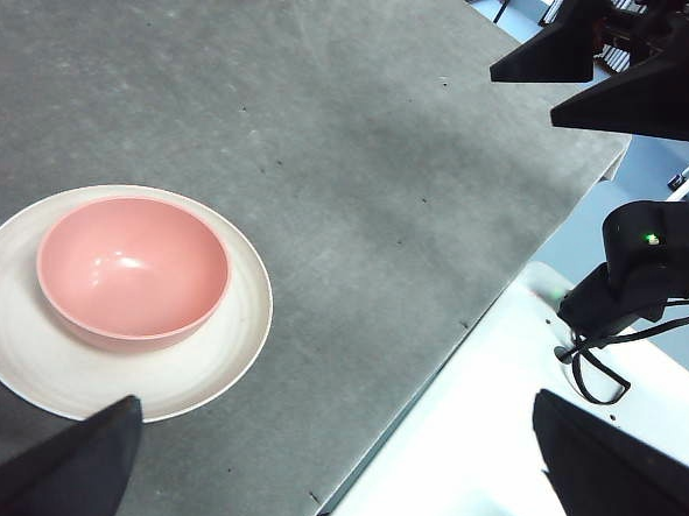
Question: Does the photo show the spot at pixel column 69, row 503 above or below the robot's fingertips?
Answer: below

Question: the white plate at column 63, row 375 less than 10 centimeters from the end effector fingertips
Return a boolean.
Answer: false

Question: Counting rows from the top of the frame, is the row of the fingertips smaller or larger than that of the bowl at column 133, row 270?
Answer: larger

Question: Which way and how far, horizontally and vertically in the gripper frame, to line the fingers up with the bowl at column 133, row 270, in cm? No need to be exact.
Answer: left 16 centimeters and down 7 centimeters

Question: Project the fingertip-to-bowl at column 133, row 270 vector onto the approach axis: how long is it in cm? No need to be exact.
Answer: 28 centimeters

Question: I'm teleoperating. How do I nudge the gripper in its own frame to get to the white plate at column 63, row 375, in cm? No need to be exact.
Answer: left 18 centimeters, down 11 centimeters and forward 20 centimeters

